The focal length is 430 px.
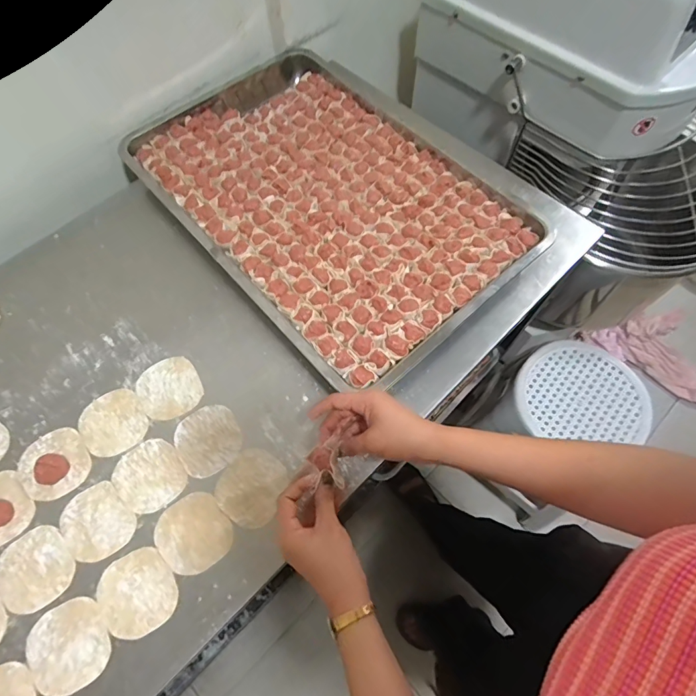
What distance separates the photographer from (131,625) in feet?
1.464

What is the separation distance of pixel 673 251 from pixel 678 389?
74.8 centimetres

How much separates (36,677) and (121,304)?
433 millimetres

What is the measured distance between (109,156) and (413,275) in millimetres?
550

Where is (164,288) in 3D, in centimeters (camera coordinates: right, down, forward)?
(-26.8, -8.8, 62.2)

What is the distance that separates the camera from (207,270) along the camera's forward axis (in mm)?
633

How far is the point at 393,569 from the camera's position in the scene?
1.185m

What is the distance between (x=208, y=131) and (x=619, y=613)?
78.8cm

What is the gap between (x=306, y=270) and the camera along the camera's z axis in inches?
23.23

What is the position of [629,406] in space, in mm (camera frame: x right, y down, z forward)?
(586, 122, 892)

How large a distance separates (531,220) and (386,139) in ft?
0.878

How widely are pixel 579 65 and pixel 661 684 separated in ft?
2.733

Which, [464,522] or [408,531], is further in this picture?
[408,531]

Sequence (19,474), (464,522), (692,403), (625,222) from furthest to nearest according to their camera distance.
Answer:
(692,403) → (464,522) → (625,222) → (19,474)

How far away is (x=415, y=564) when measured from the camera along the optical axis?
118.1 cm

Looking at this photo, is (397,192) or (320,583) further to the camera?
(397,192)

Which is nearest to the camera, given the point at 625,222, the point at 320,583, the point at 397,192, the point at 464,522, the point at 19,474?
the point at 320,583

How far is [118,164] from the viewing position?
0.715 metres

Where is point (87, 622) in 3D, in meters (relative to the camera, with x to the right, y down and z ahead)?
(-0.273, 0.287, 0.446)

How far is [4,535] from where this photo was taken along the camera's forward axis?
18.96 inches

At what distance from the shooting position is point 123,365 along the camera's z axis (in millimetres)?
569

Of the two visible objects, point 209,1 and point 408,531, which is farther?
point 408,531

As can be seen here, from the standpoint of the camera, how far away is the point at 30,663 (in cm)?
43.2
